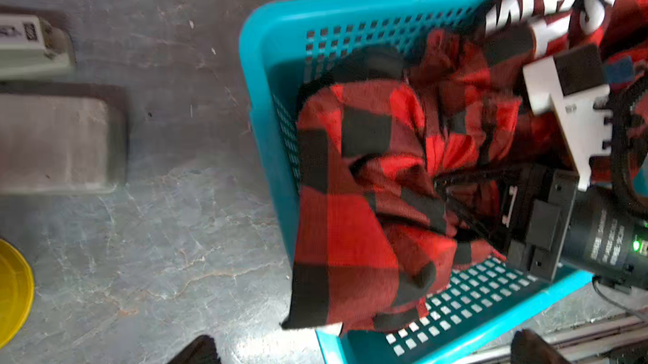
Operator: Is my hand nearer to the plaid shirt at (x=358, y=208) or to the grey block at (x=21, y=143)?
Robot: plaid shirt
